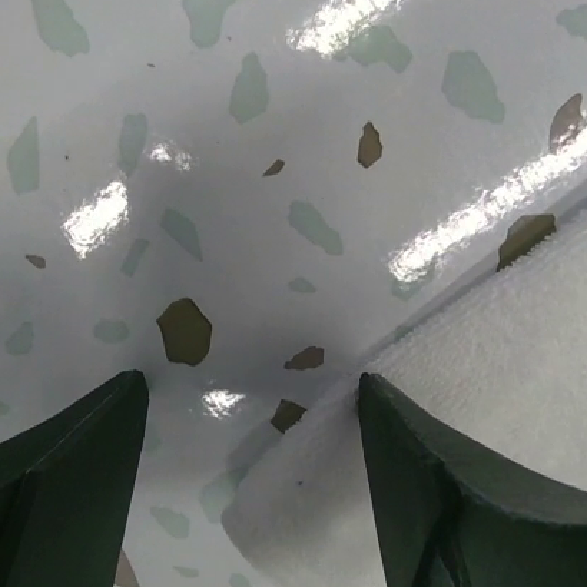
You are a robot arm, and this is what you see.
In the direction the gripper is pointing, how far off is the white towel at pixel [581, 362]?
About 0.7 cm
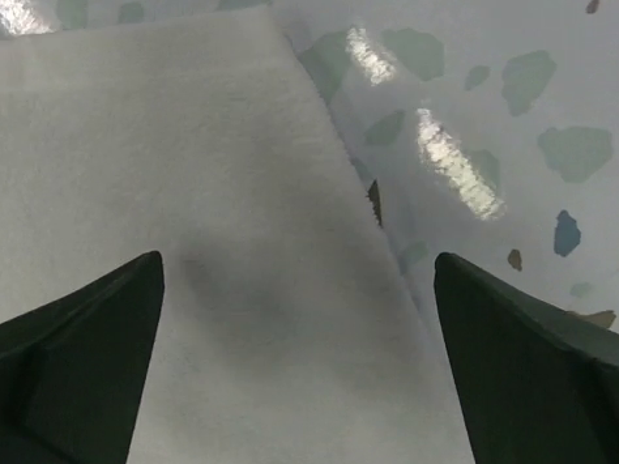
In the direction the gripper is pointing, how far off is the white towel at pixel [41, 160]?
About 3.0 cm
